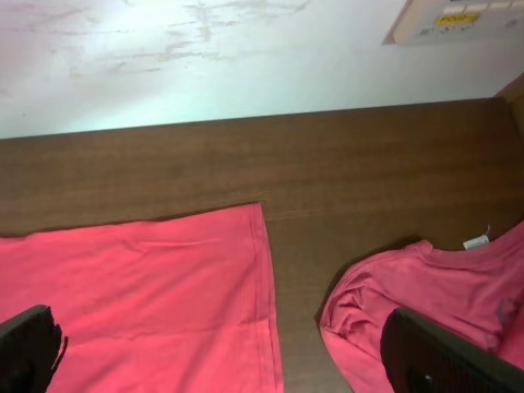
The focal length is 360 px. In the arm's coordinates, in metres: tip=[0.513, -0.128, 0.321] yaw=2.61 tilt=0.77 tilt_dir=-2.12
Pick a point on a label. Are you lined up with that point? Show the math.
Label: at (466, 18)
Where the gripper would land if it went straight down: (217, 322)
Offset right in the picture ≈ 0.230 m
Offset up in the picture ≈ 0.268 m
Picture right, in the arm's axes = (cos(yaw), sin(yaw)) = (cos(2.61), sin(2.61)) = (-0.862, 0.507)
Picture up, in the arm's axes = (-sin(yaw), cos(yaw)) = (-0.507, -0.862)
Move = offset right * picture right + offset up * picture up = 0.230 * (-0.862, 0.507) + 0.268 * (-0.507, -0.862) = (-0.334, -0.114) m
New position = tip + move = (0.513, -0.128) + (-0.334, -0.114) = (0.179, -0.242) m
Length of the move = sqrt((-0.334)^2 + (-0.114)^2) = 0.353 m
Lined up (within 0.02 m)? 0.353 >= 0.02, so no
